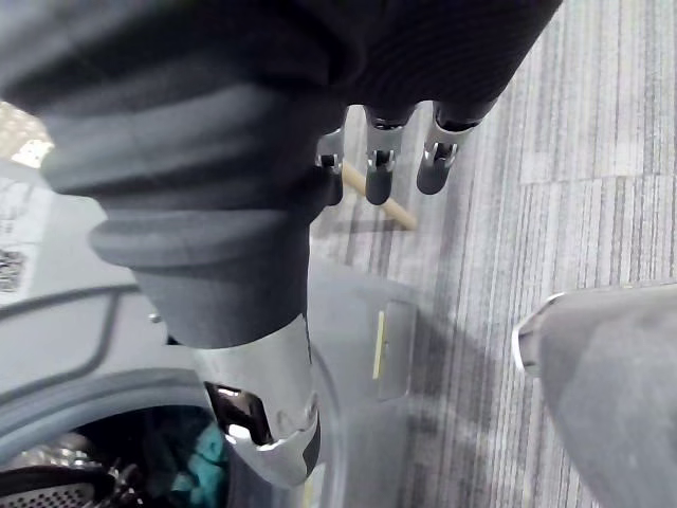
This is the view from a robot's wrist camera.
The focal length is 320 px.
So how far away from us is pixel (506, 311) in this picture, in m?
0.492

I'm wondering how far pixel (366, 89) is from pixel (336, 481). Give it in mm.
431

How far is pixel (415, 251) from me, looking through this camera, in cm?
59.2

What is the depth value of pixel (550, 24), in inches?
21.1

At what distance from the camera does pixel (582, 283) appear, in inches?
17.7

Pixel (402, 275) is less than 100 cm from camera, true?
Yes.

